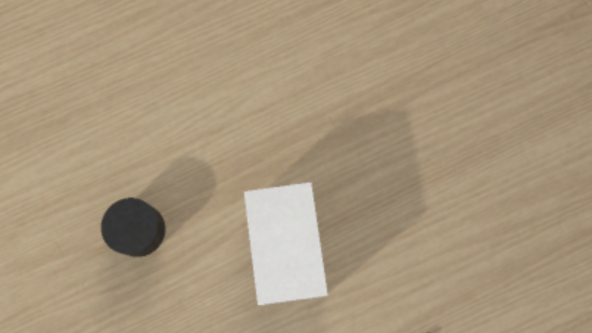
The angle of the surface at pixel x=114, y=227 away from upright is 90 deg.
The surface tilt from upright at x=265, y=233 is 90 deg.
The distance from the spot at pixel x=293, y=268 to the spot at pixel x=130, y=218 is 11.1cm.
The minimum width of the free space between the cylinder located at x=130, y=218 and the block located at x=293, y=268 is 5.8cm.
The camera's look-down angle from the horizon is 78 deg.
